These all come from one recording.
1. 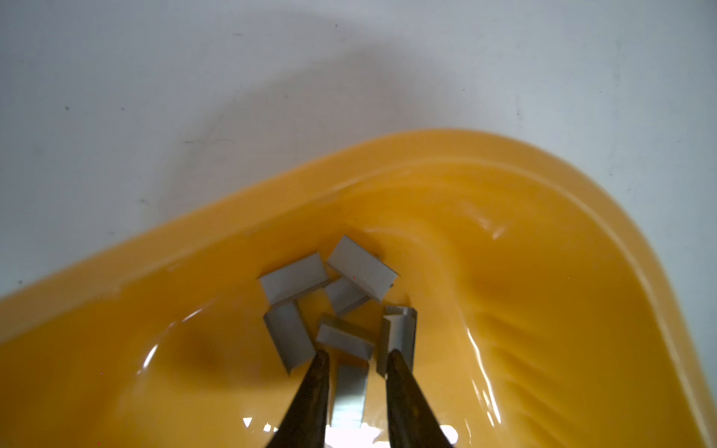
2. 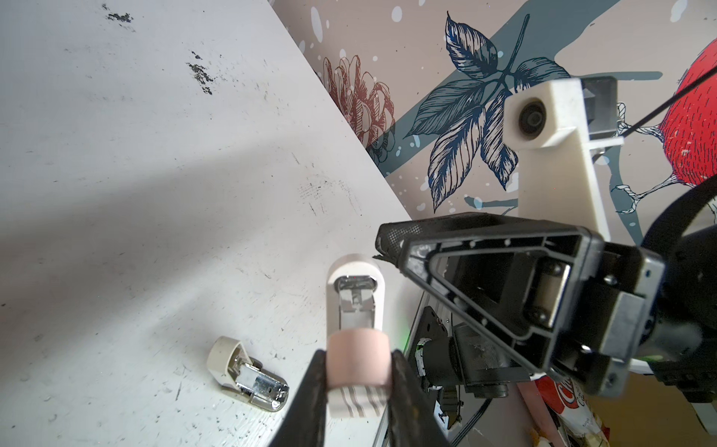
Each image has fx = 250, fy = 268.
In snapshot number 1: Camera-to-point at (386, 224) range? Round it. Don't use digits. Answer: ten centimetres
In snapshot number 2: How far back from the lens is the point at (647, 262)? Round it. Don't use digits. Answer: ten centimetres
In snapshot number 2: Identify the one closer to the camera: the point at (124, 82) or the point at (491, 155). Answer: the point at (124, 82)
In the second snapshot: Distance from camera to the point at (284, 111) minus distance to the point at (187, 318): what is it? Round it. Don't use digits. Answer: twenty-one centimetres
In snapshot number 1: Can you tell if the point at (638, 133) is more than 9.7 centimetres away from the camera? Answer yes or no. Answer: yes
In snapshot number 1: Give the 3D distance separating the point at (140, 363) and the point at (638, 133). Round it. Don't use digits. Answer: twenty-four centimetres
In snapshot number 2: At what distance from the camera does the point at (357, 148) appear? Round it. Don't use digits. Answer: fifty-seven centimetres
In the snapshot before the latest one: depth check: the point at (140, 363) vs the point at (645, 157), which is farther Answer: the point at (645, 157)
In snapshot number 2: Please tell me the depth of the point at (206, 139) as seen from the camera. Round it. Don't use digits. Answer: thirty-one centimetres
